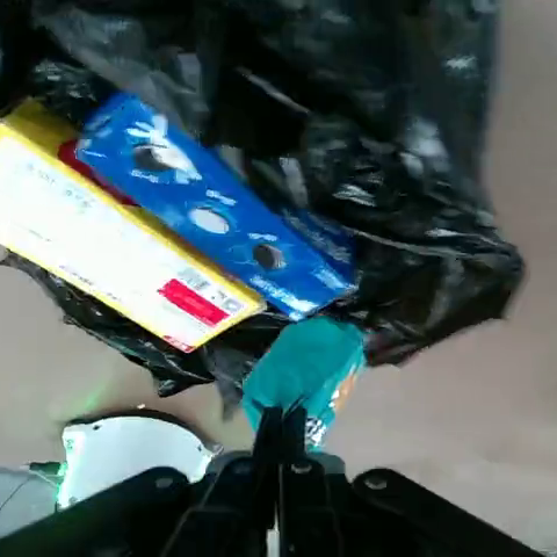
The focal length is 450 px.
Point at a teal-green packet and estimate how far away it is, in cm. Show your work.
Location: (298, 369)
Edges: (264, 355), (336, 397)
Apparent span = √((336 − 264)² + (397 − 355)²) = 83 px
Actual span ≈ 3.3 cm
Distance from the camera = focal length × actual span ÷ apparent span = 450 × 3.3 ÷ 83 = 17.9 cm
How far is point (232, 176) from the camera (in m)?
0.244
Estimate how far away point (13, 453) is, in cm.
60.1
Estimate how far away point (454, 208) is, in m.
0.211
